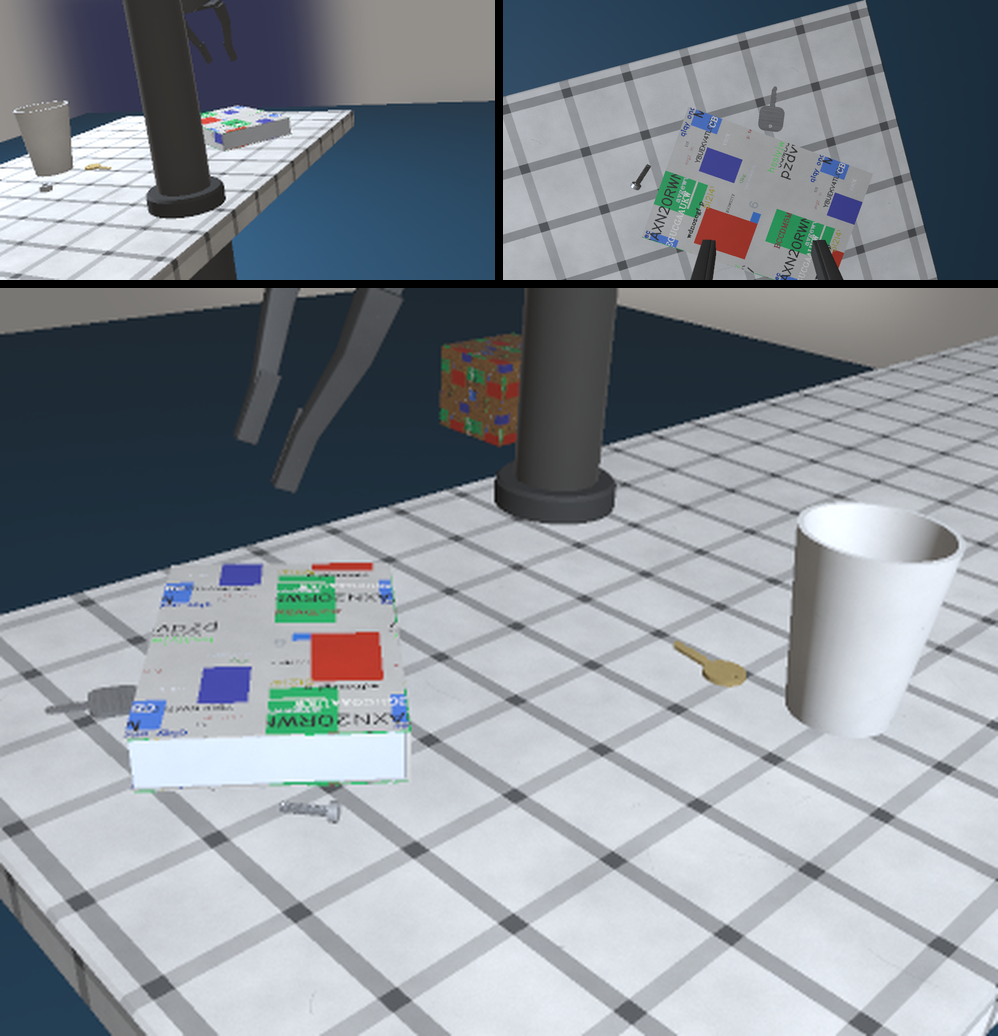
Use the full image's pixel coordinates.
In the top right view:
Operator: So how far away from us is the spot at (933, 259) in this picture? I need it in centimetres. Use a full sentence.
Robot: The spot at (933, 259) is at a depth of 125.4 centimetres.
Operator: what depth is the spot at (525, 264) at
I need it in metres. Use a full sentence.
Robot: Looking through the camera, the spot at (525, 264) is about 0.251 metres away.
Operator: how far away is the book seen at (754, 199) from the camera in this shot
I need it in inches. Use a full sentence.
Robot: Measured from the camera, the book seen at (754, 199) is 9.3 inches away.
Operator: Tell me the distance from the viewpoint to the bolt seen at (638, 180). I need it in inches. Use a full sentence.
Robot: The bolt seen at (638, 180) lies at roughly 9.8 inches from the camera.
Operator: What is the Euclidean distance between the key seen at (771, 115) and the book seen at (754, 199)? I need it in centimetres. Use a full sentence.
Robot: From the key seen at (771, 115) to the book seen at (754, 199) it is 8.5 centimetres.
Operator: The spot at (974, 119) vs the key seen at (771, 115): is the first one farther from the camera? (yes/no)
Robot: yes
